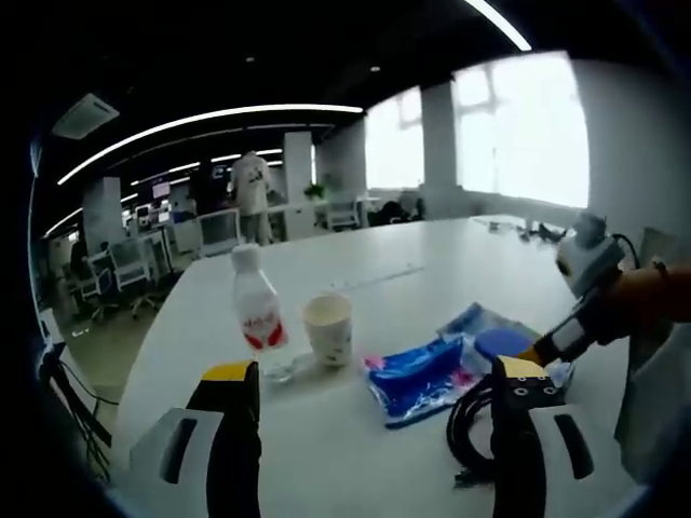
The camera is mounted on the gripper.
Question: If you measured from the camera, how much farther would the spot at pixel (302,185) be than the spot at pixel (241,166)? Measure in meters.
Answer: 3.18 metres

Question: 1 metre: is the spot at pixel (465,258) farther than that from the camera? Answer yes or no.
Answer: no

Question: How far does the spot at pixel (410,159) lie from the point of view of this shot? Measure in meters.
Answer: 3.31 metres

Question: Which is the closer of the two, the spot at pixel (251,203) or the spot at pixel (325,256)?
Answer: the spot at pixel (325,256)

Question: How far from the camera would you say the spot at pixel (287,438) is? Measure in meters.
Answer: 0.18 metres

